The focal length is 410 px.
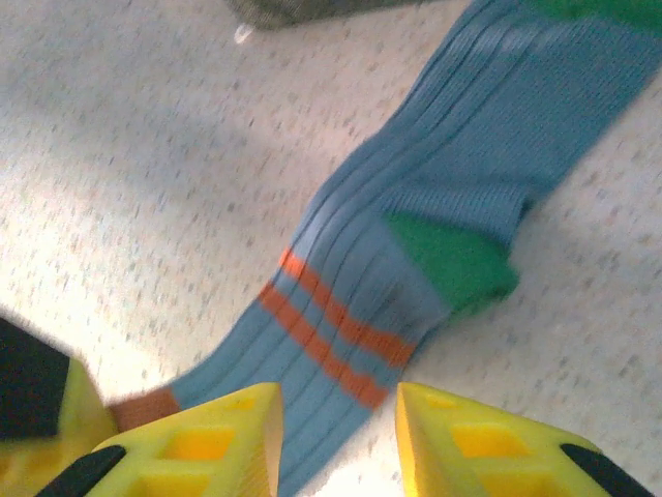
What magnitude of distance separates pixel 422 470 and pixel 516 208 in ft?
0.36

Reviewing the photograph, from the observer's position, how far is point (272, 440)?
3.17 inches

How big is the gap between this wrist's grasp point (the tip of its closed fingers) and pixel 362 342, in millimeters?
68

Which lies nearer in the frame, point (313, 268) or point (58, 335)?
point (313, 268)

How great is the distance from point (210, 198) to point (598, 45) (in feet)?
0.61

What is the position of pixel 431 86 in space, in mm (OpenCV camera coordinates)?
(43, -72, 175)

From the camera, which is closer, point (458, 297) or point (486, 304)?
point (458, 297)

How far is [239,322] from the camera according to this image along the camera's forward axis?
0.18m

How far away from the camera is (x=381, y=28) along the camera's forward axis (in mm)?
204

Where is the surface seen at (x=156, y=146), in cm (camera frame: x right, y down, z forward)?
(-10.7, -6.5, 24.5)

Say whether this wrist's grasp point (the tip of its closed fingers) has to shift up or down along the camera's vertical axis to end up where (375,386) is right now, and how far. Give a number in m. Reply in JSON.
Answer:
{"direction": "down", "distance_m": 0.018}

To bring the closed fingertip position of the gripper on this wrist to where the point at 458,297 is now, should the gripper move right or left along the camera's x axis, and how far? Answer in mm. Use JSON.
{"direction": "right", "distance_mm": 40}

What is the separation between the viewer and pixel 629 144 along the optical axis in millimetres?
151

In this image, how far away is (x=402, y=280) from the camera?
148 millimetres

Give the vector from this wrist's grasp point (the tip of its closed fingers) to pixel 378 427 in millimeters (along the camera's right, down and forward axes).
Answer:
(17, 35, 68)

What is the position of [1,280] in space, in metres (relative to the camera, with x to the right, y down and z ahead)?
(-0.224, 0.019, 0.271)

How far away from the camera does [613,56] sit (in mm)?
152

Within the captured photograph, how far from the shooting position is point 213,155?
22.6 centimetres

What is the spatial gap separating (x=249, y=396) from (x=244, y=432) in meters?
0.01

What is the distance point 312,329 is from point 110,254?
0.475 ft

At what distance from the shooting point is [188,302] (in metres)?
0.21

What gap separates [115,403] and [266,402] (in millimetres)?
127

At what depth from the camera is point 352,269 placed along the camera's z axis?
16.0 centimetres

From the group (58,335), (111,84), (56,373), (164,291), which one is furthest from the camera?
(111,84)

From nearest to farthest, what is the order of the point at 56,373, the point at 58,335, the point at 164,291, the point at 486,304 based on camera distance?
1. the point at 56,373
2. the point at 486,304
3. the point at 164,291
4. the point at 58,335

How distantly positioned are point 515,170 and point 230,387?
5.85 inches
